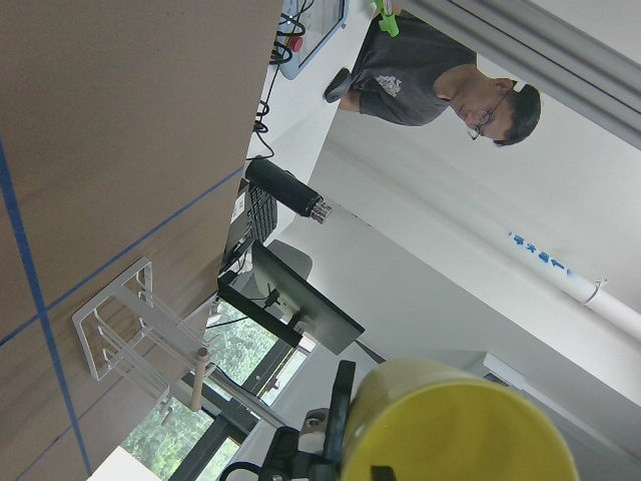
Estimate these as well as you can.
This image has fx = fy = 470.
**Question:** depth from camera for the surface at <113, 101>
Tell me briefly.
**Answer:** 17.7 in from the camera.

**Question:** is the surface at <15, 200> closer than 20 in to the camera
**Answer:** yes

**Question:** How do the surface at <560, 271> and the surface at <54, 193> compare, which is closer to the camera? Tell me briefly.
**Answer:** the surface at <54, 193>

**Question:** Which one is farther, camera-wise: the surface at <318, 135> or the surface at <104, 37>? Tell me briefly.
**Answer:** The surface at <318, 135> lies farther out.

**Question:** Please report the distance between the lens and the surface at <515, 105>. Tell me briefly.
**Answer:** I'd estimate 57.7 in.

